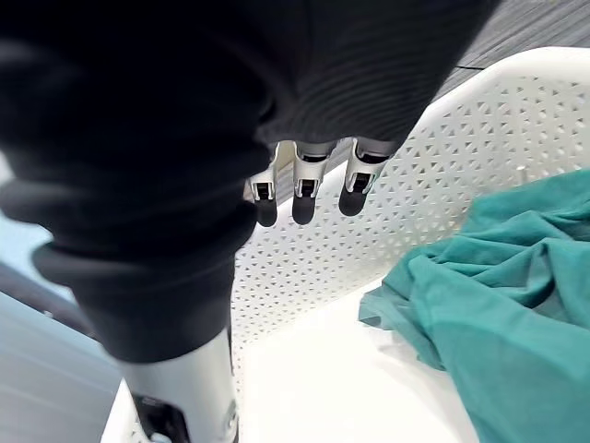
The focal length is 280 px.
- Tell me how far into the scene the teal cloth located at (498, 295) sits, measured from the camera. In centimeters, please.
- about 15.4 cm
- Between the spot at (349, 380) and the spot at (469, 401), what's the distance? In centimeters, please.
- about 9.4 cm
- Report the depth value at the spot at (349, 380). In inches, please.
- about 8.9 in
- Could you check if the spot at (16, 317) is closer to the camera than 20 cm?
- no
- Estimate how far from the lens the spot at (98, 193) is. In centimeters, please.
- about 4.1 cm
